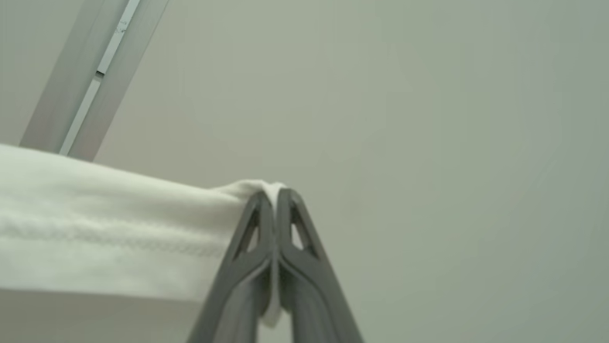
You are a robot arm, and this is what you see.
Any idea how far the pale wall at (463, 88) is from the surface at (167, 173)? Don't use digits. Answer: four hundred eleven millimetres
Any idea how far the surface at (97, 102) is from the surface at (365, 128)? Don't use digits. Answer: three hundred forty-five millimetres
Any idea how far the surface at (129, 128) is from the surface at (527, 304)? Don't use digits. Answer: five hundred ninety-six millimetres
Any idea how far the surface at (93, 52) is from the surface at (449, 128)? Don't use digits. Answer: four hundred seventy-five millimetres
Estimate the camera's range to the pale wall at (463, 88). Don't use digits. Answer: five hundred forty millimetres
